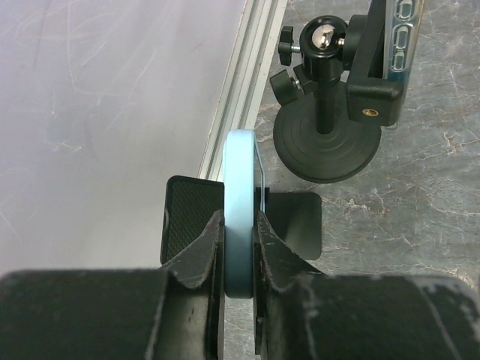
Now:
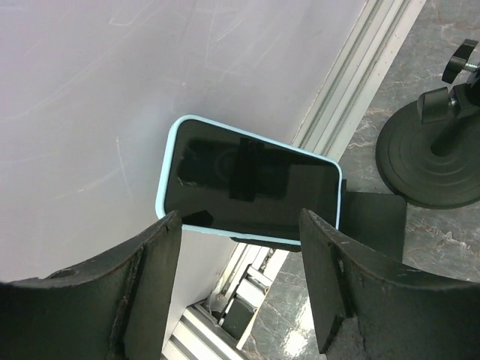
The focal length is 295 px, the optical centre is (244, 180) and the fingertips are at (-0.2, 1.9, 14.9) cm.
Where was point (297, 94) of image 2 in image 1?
[195, 106]
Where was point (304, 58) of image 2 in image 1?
[191, 71]
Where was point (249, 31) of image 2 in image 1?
[117, 53]
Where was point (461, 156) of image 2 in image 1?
[341, 130]
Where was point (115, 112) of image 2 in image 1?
out of view
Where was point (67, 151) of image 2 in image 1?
out of view
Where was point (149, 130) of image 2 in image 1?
[23, 164]
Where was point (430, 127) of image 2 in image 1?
[310, 111]
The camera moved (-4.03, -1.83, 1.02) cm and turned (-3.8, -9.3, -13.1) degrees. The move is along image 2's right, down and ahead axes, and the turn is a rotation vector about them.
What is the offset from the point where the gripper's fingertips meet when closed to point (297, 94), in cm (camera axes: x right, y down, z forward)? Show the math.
In image 1: (195, 106)
Lens distortion: small
Corrected for the turn = (195, 106) rotated by (3.8, 9.3, 13.1) degrees = (263, 82)
Parallax in x = 263 - 297 = -34 px
Pixels from centre = 263 - 244 = 19 px
Depth = (focal length * move right - pixels from centre * move ahead) / parallax = (295 * (-4.03) - 19 * 1.02) / (-34) = (-1188.85 - 19.38) / (-34) = -1208.23 / (-34) = 35.5 cm
Right of the camera = (x - centre x) * depth / focal length = (297 - 244) * 35.5 / 295 = 6.4 cm
Down from the camera = (y - centre y) * depth / focal length = (94 - 180) * 35.5 / 295 = -10.3 cm
Offset = (right, down, depth) - fingertips = (6.4, -10.3, 35.5) - (-0.2, 1.9, 14.9) = (6.6, -12.2, 20.6) cm
If I closed now, would that point be between the fingertips? no
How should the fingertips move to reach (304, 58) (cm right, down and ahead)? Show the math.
In image 1: (191, 71)
Lens distortion: small
Corrected for the turn = (191, 71) rotated by (3.8, 9.3, 13.1) degrees = (267, 45)
Parallax in x = 267 - 304 = -37 px
Pixels from centre = 267 - 244 = 23 px
Depth = (focal length * move right - pixels from centre * move ahead) / parallax = (295 * (-4.03) - 23 * 1.02) / (-37) = (-1188.85 - 23.46) / (-37) = -1212.31 / (-37) = 32.8 cm
Right of the camera = (x - centre x) * depth / focal length = (304 - 244) * 32.8 / 295 = 6.7 cm
Down from the camera = (y - centre y) * depth / focal length = (58 - 180) * 32.8 / 295 = -13.6 cm
Offset = (right, down, depth) - fingertips = (6.7, -13.6, 32.8) - (-0.2, 1.9, 14.9) = (6.9, -15.5, 17.9) cm
If I closed now, would that point be between the fingertips? no
